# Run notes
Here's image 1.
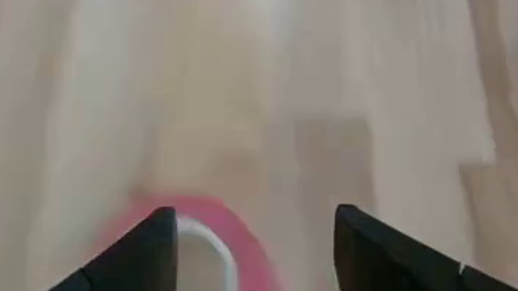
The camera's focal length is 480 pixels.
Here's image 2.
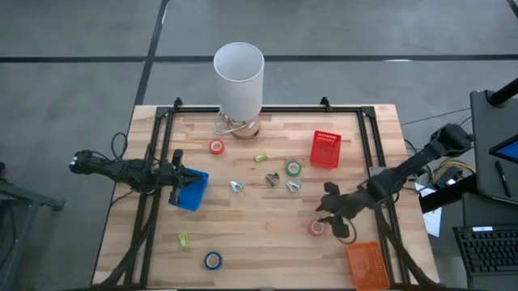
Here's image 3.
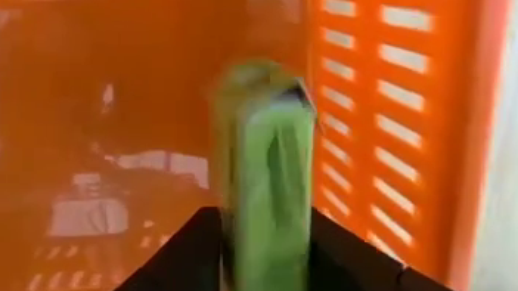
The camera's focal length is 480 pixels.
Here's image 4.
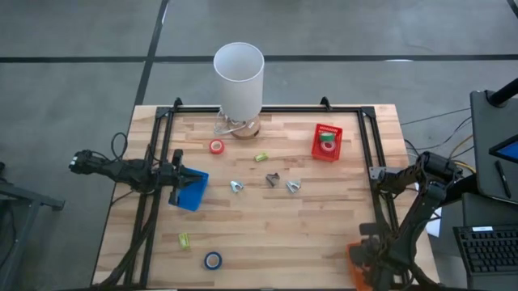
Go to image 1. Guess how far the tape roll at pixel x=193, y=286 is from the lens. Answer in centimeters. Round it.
17
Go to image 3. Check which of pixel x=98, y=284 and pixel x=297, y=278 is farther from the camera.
pixel x=98, y=284
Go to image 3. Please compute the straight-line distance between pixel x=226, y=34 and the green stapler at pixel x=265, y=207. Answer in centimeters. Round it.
6
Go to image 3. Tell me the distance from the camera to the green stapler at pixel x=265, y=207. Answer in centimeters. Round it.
8
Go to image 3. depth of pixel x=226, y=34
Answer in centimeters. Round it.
12
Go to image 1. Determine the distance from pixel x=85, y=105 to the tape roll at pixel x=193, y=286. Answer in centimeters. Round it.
9
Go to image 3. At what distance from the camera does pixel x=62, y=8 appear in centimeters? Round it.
11
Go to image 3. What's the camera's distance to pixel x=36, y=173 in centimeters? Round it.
13
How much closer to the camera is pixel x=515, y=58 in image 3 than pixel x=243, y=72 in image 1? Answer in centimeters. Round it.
6
